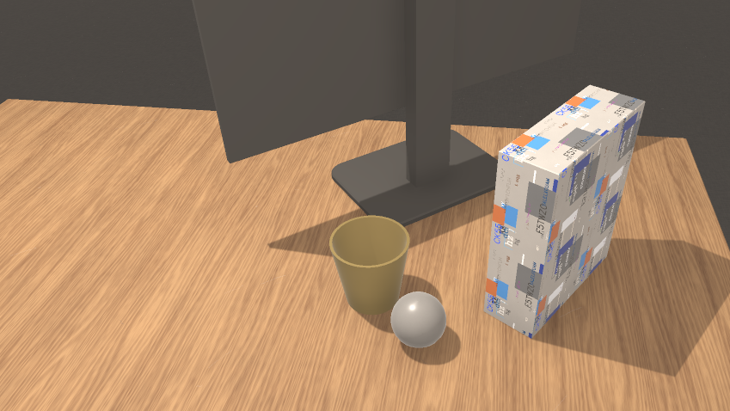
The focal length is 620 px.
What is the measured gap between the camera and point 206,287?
0.724m

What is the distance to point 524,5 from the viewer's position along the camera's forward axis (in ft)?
2.668

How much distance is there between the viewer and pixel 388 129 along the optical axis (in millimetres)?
997

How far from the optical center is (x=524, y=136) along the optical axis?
1.853ft

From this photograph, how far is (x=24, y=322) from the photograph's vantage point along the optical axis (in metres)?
0.694

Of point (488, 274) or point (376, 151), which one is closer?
point (488, 274)

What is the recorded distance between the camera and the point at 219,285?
2.379ft

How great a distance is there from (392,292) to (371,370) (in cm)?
8.7

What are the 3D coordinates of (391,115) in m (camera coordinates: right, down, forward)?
(0.116, -0.391, 2.684)

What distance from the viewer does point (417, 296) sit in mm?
617

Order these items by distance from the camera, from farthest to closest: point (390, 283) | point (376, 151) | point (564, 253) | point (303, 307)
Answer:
point (376, 151) → point (303, 307) → point (390, 283) → point (564, 253)

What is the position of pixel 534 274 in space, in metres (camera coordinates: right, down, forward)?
(0.163, 0.066, 0.589)

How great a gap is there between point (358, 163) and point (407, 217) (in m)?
0.148

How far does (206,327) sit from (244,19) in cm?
33.0

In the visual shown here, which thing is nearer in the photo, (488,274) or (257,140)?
(488,274)

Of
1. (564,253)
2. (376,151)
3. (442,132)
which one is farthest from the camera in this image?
(376,151)

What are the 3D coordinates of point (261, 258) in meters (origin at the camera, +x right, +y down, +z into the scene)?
(-0.127, 0.065, 0.761)

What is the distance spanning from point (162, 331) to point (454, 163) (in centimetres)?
45.6

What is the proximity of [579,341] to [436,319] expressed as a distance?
0.507ft

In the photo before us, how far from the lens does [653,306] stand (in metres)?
0.664

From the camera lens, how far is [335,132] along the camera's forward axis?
99.7 cm

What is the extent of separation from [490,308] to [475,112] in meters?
2.104
